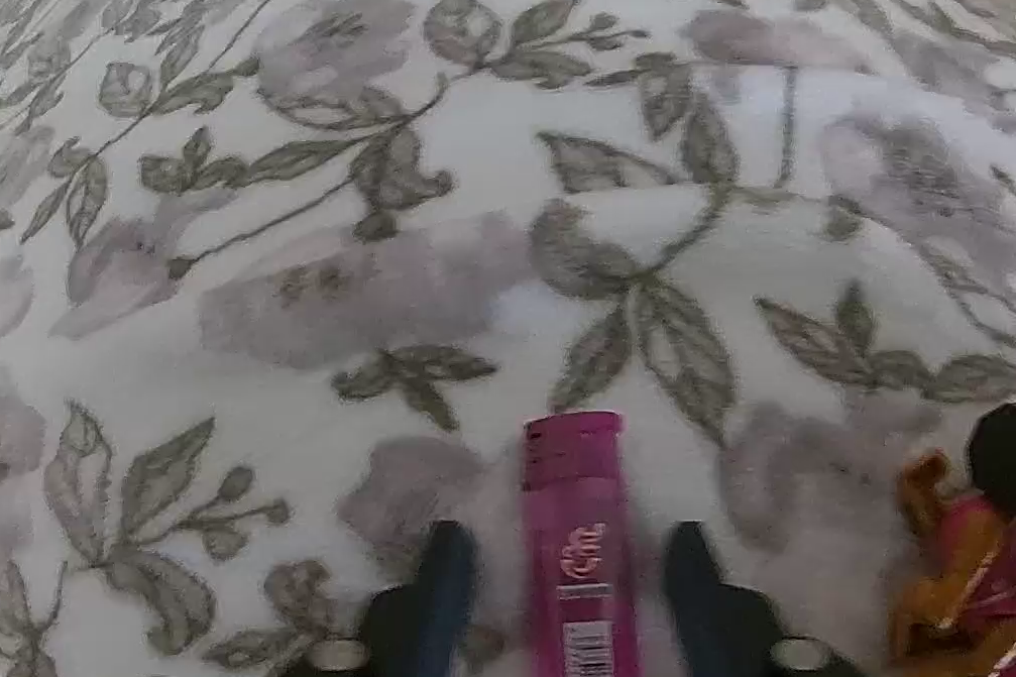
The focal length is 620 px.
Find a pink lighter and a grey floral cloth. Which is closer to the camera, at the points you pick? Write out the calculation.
Pink lighter: at (583, 610), depth ≈ 11.1 cm
Grey floral cloth: at (880, 209), depth ≈ 15.8 cm
Comparison: 11.1 < 15.8
Answer: pink lighter
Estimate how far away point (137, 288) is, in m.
0.15
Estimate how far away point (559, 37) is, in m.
0.19
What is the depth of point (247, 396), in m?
0.14
